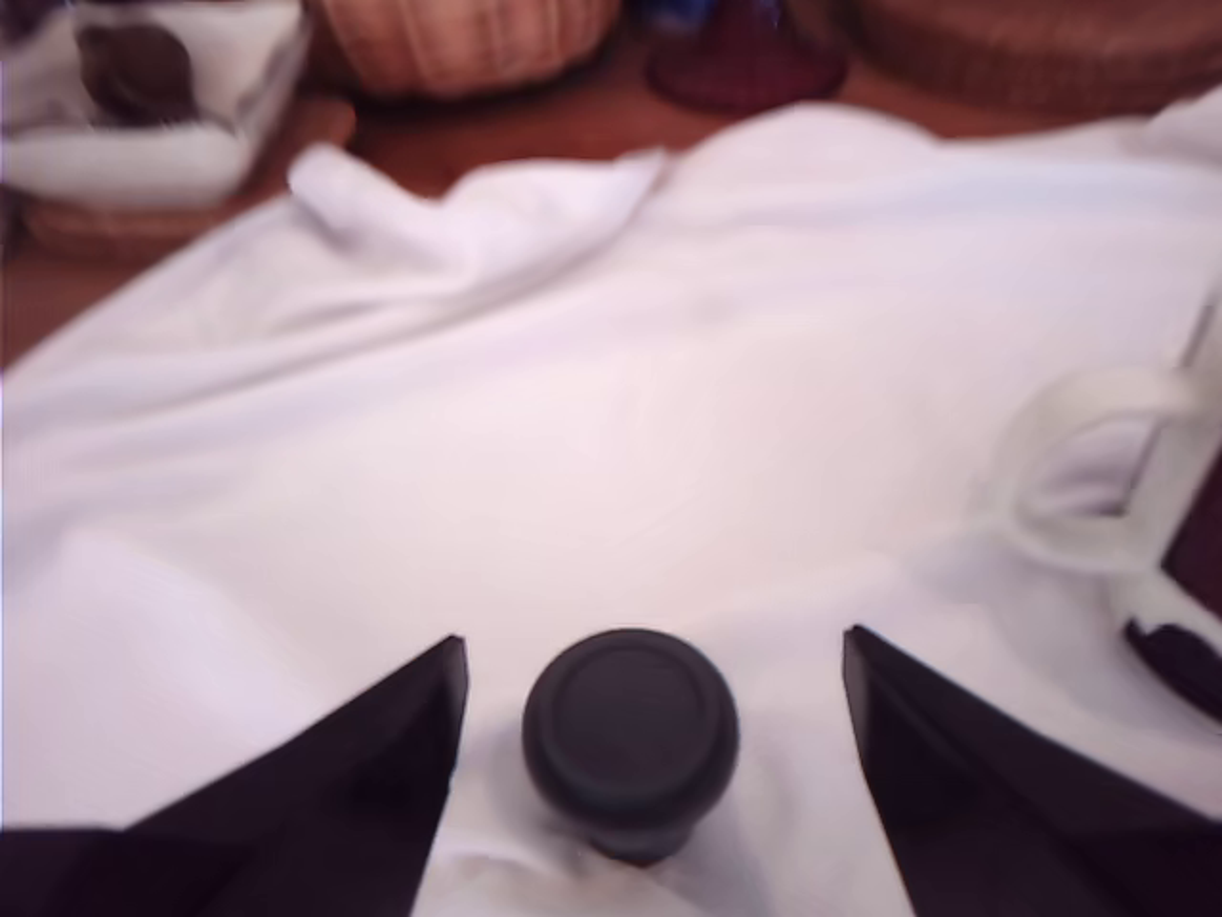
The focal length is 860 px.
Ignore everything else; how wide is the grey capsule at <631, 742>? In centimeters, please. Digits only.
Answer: 3.6
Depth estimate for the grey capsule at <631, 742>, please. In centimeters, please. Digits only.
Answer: 14.2
